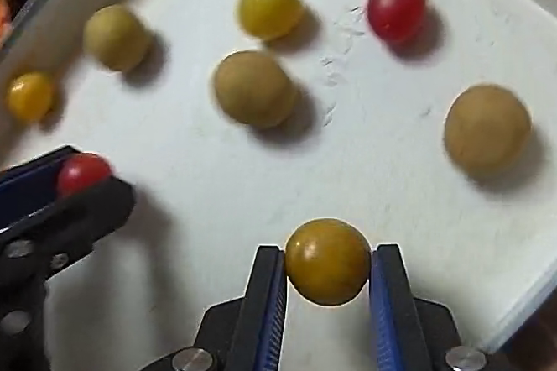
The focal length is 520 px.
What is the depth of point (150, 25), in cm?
20.4
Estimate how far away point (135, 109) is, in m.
0.195
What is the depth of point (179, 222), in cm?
17.5
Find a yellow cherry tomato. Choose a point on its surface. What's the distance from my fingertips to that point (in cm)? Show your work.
Where the fingertips would meet: at (329, 275), depth ≈ 12.9 cm
Yellow cherry tomato: at (327, 262), depth ≈ 11.5 cm
Ahead = object depth − fingertip depth = 11.5 − 12.9 = -1.4 cm
Right of the fingertips ≈ 0.0 cm
Down from the fingertips ≈ -0.7 cm
Straight-line distance = √(ahead² + right² + down²) = √((-1.4)² + 0.0² + (-0.7)²) = 1.6 cm
